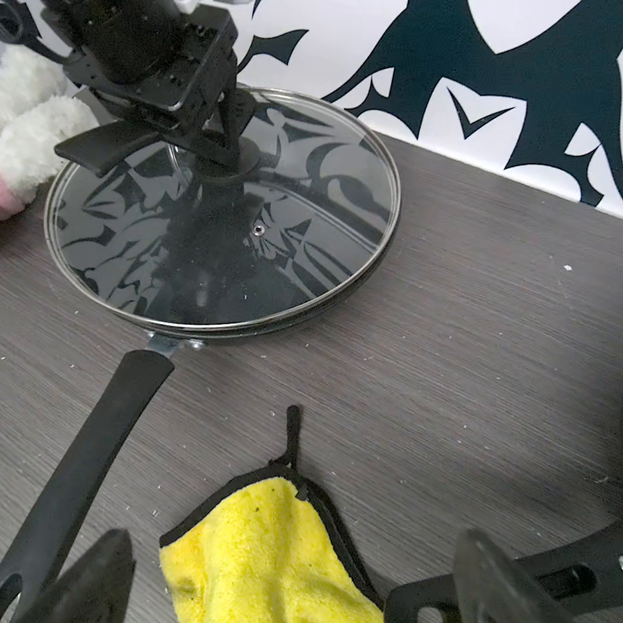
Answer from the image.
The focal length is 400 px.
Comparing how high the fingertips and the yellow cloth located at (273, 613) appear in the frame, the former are higher.
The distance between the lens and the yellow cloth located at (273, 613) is 24 centimeters.
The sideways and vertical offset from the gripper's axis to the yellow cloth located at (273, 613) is 2 centimeters to the left and 17 centimeters down.
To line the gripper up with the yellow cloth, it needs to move 2 centimeters to the left.
